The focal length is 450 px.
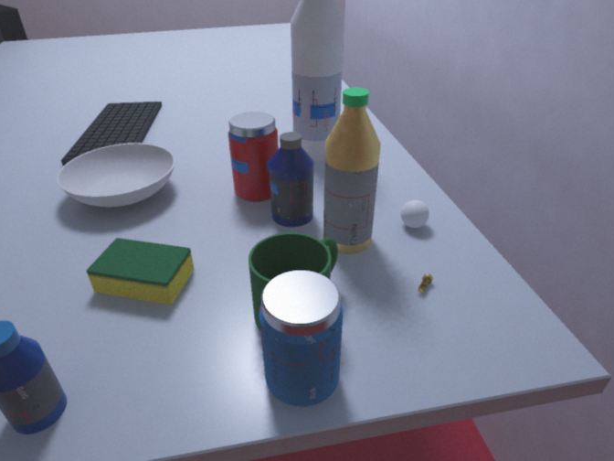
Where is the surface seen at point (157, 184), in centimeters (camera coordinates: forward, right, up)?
(69.0, -23.2, 7.2)

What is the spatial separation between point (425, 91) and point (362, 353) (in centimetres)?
99.0

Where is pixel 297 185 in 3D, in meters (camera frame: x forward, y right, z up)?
(0.625, -0.013, 0.063)

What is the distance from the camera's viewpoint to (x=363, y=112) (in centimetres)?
52.2

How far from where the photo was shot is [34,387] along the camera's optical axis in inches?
14.90

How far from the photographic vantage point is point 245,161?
2.219 feet

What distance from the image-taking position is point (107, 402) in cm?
42.8

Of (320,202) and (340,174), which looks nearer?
(340,174)

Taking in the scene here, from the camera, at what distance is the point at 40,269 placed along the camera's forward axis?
58.8 cm

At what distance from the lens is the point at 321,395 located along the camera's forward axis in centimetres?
41.7

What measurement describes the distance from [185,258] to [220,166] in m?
0.312

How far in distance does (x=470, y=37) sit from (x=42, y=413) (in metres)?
1.062

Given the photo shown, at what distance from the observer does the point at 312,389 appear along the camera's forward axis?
405 mm

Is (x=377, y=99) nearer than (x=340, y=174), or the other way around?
(x=340, y=174)

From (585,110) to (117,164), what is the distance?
79.2cm

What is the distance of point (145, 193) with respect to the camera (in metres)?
0.683

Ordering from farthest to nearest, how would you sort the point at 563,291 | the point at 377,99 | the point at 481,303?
the point at 377,99, the point at 563,291, the point at 481,303

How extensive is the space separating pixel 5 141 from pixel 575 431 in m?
1.269

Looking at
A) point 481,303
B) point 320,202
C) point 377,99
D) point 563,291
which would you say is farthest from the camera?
point 377,99

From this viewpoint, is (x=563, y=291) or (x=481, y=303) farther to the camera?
(x=563, y=291)

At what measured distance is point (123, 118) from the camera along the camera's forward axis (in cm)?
97.7

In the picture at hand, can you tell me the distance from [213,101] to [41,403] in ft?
2.826

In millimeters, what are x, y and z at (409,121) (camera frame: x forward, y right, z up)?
(1400, 316, 336)
